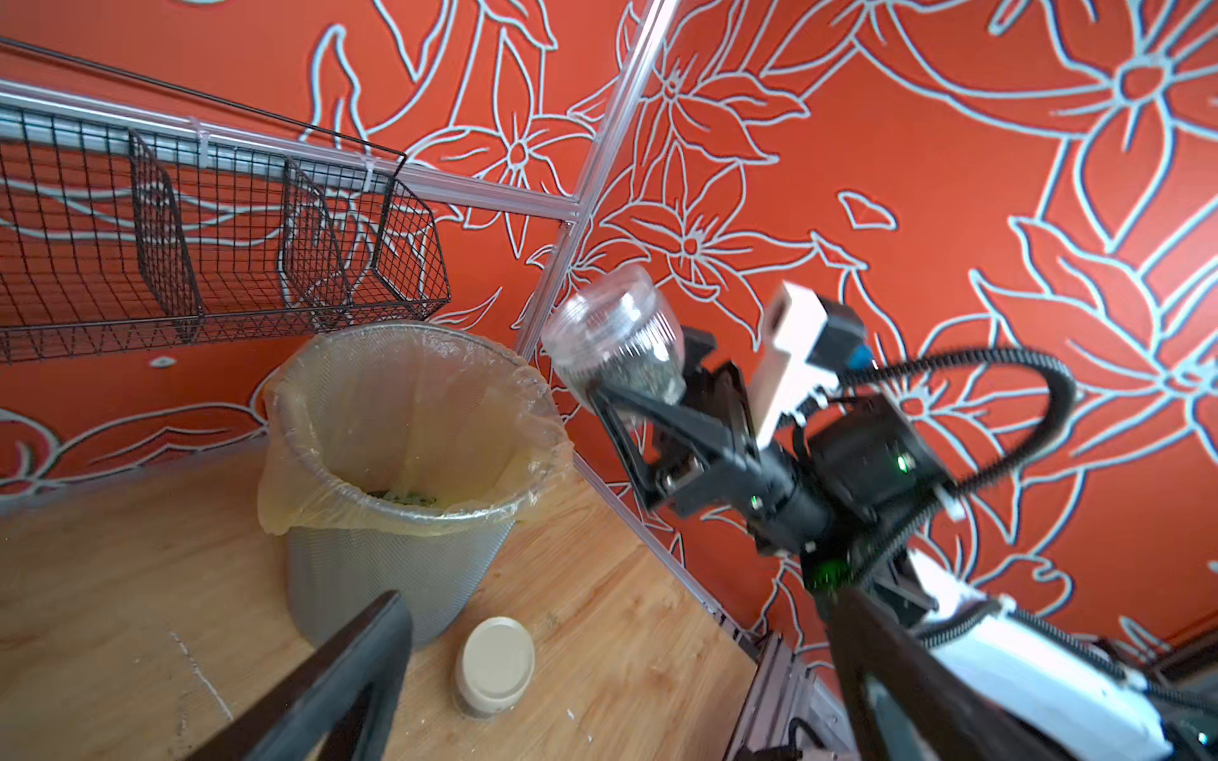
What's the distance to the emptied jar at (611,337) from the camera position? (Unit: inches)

9.2 inches

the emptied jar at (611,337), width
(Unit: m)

0.074 metres

